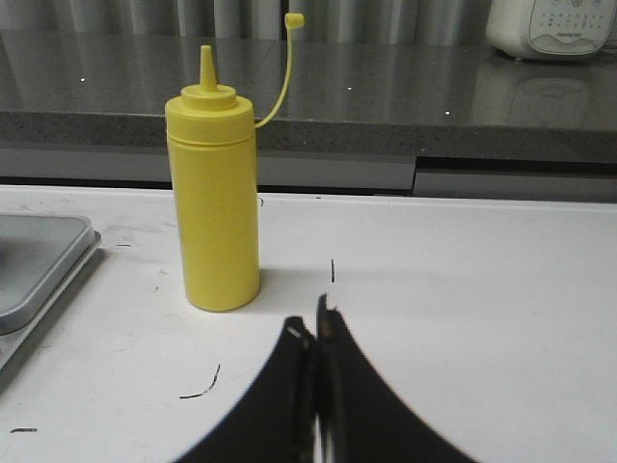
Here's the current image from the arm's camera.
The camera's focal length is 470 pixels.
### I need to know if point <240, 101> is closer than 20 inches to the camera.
Yes.

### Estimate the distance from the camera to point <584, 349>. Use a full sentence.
From where the picture was taken, point <584, 349> is about 14.2 inches away.

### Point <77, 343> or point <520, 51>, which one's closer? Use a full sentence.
Out of point <520, 51> and point <77, 343>, closest to the camera is point <77, 343>.

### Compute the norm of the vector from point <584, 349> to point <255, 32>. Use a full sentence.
A straight line from point <584, 349> to point <255, 32> would be 38.2 inches long.

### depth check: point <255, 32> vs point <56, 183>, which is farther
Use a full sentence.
From the camera's viewpoint, the farther of point <255, 32> and point <56, 183> is point <255, 32>.

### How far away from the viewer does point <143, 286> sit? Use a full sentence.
The distance from the camera to point <143, 286> comes out to 16.3 inches.

